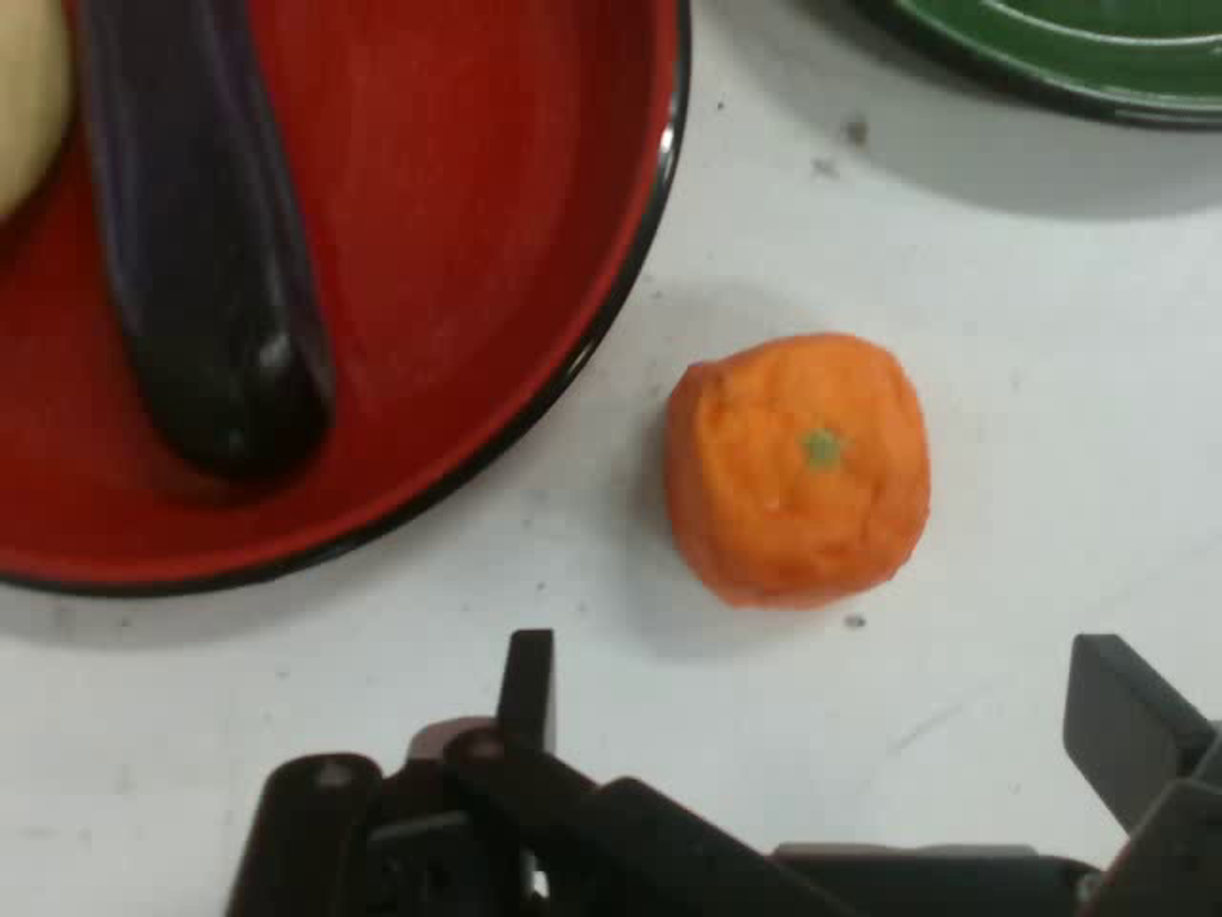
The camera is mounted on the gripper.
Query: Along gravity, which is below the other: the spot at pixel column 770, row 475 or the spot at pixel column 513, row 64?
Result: spot at pixel column 513, row 64
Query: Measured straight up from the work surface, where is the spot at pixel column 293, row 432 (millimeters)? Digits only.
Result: 27
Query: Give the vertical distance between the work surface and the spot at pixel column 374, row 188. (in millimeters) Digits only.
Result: 0
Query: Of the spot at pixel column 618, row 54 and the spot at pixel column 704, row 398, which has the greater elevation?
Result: spot at pixel column 704, row 398
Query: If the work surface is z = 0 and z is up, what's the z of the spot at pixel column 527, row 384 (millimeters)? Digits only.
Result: 35
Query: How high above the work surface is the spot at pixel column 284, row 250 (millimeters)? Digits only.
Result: 28
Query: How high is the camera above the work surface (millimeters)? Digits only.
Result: 278
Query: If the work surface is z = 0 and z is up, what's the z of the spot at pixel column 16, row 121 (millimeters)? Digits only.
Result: 31
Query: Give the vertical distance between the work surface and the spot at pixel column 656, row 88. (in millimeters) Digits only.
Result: 34
